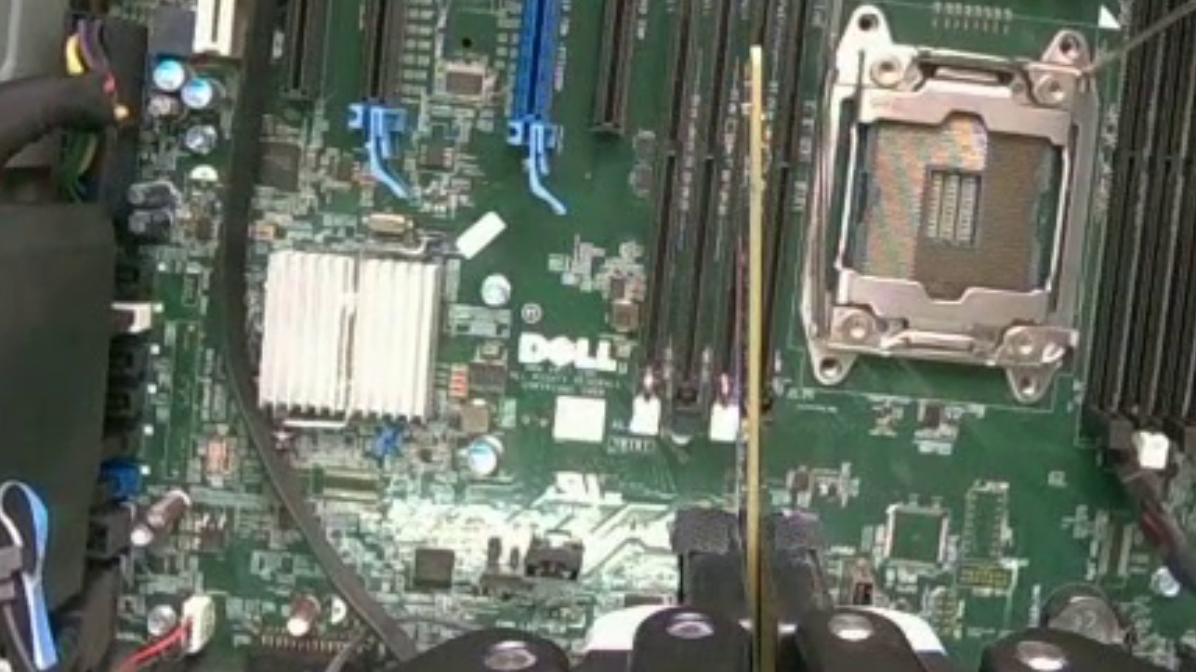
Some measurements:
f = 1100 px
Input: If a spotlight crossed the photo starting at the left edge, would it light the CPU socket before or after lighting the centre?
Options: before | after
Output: after
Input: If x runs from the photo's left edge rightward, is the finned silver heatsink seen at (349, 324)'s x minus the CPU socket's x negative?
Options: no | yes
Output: yes
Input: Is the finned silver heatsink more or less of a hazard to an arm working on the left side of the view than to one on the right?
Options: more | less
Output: more
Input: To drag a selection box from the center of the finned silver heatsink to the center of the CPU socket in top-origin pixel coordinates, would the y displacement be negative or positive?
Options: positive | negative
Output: negative
